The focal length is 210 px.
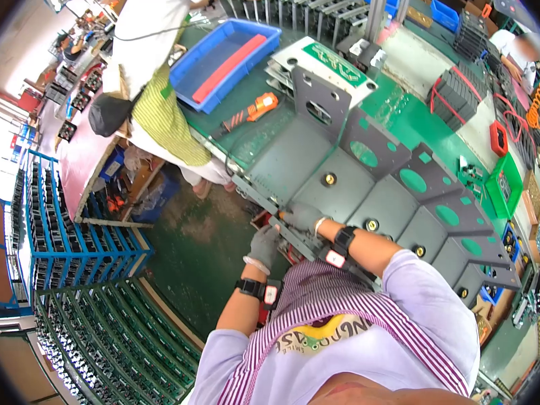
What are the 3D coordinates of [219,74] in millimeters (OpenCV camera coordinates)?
(-168, -420, 577)

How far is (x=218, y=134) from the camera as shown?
613 mm

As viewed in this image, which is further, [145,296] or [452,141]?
[145,296]

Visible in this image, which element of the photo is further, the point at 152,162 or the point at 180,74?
the point at 152,162

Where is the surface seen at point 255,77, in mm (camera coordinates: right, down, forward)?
(-53, -437, 633)

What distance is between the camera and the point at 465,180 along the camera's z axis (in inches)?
18.10

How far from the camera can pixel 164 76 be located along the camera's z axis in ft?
1.67

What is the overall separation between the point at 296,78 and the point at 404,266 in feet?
1.48

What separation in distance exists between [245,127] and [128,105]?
1.270 feet

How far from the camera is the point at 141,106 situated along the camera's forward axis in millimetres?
493

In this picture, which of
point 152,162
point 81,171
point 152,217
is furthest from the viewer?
point 152,217

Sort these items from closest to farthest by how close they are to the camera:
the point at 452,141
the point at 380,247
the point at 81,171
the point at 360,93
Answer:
the point at 380,247
the point at 360,93
the point at 452,141
the point at 81,171

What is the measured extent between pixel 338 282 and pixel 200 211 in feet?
3.92

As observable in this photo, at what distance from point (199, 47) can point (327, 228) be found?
843 mm

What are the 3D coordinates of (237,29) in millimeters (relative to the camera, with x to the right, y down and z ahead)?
(-145, -763, 670)

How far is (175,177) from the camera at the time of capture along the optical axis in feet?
4.70

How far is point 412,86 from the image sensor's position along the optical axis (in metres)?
0.54

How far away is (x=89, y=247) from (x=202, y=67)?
1.18 meters

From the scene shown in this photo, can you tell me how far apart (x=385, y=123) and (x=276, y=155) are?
0.36 m

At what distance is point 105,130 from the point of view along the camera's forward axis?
476 mm

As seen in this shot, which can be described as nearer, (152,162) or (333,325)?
(333,325)

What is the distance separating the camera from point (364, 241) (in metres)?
0.36

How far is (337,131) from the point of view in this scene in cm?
51.5
